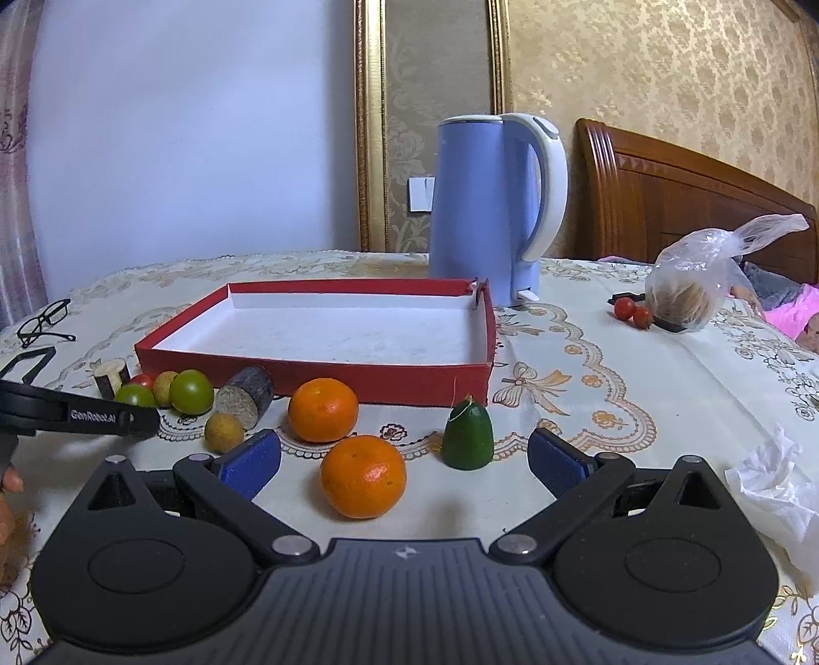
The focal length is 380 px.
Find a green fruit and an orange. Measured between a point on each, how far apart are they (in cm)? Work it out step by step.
Green fruit: at (467, 446), depth ≈ 20.9 cm
Orange: at (362, 469), depth ≈ 17.2 cm
Gap across the image ≈ 5.5 cm
Depth gap = 20.9 - 17.2 = 3.7 cm
Straight-line distance = sqrt(gap across the image^2 + depth gap^2) = sqrt(5.5^2 + 3.7^2) = 6.6 cm
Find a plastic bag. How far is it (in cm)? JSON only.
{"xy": [692, 275], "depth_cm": 33.3}
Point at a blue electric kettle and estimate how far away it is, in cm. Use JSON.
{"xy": [493, 227], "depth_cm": 41.9}
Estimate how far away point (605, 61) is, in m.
0.849
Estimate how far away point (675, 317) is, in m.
0.372
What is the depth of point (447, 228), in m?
0.448
